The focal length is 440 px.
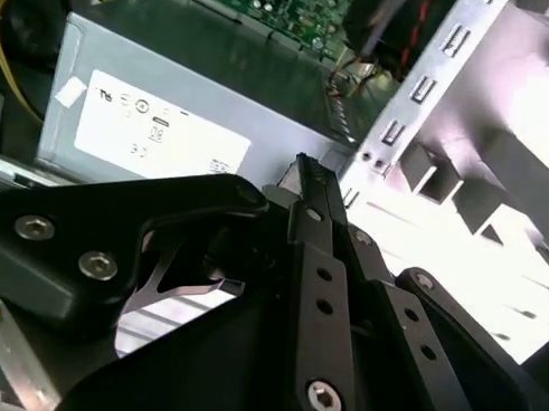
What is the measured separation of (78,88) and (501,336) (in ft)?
1.62

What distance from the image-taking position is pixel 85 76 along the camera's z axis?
20.2 cm

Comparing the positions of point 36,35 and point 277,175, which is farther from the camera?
point 36,35

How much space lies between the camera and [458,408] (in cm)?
7.4

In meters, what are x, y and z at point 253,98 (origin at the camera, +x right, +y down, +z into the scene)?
(-0.010, -0.049, 0.206)

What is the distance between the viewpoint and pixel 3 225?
7.4cm

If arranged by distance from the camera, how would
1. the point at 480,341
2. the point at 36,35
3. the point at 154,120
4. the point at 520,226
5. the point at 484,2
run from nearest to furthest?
the point at 480,341
the point at 484,2
the point at 154,120
the point at 36,35
the point at 520,226

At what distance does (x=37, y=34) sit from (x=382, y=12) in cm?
27.9

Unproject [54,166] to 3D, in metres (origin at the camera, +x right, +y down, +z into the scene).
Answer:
(-0.112, -0.020, 0.226)

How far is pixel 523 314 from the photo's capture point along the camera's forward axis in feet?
1.55

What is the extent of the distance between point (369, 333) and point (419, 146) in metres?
0.30

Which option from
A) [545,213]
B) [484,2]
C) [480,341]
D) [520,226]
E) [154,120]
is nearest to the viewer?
[480,341]

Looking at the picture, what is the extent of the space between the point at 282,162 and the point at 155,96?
0.219 ft

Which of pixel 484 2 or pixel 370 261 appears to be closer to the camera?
pixel 370 261

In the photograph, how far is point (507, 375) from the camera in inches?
3.66

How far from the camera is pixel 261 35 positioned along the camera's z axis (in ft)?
1.08

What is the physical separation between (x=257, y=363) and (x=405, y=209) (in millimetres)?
357

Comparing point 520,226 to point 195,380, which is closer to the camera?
point 195,380

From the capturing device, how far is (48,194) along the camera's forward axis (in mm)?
85

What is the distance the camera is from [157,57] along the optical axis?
7.73 inches

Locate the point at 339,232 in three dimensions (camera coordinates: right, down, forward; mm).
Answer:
(19, 8, 129)

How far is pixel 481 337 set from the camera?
10.5cm

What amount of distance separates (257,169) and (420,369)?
6.09 inches
